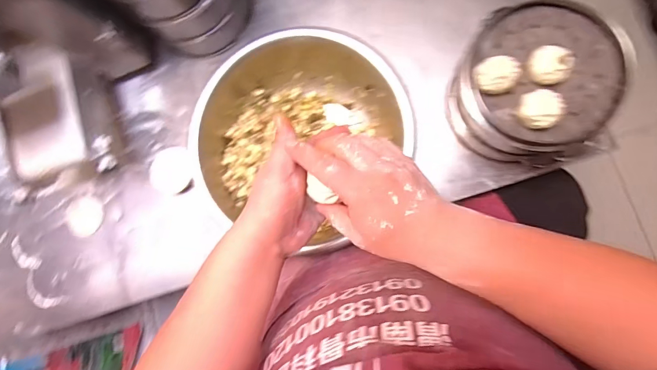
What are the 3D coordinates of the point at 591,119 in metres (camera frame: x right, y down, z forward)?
(0.326, -0.082, 0.431)

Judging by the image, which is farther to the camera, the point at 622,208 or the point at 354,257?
the point at 622,208

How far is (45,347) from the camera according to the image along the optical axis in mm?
1112

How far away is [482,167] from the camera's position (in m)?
0.552

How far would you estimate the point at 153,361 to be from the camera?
301mm

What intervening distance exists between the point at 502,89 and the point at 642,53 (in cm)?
136.1

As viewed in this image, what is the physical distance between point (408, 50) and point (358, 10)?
0.139 m

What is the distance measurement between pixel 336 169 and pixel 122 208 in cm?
55.2

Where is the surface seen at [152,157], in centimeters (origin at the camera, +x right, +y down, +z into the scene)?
(-32.5, -5.1, 64.1)

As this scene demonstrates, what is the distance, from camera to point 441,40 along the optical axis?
56.8 centimetres

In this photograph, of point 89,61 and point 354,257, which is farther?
point 89,61

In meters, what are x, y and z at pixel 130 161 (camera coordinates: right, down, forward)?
(-0.370, -0.044, 0.647)

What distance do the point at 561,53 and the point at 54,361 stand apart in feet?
5.077

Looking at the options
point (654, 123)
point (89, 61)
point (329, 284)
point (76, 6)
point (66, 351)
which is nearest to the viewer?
point (329, 284)

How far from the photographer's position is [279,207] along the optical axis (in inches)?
11.68

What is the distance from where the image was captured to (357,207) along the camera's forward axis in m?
0.269

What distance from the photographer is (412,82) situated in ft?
1.862

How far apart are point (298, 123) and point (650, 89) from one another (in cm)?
148.4

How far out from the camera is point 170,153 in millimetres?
628

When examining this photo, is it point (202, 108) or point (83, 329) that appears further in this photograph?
point (83, 329)

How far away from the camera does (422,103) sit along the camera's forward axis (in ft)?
1.858

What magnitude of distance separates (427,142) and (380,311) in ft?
1.107

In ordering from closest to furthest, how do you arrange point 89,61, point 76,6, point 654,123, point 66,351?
1. point 76,6
2. point 89,61
3. point 66,351
4. point 654,123
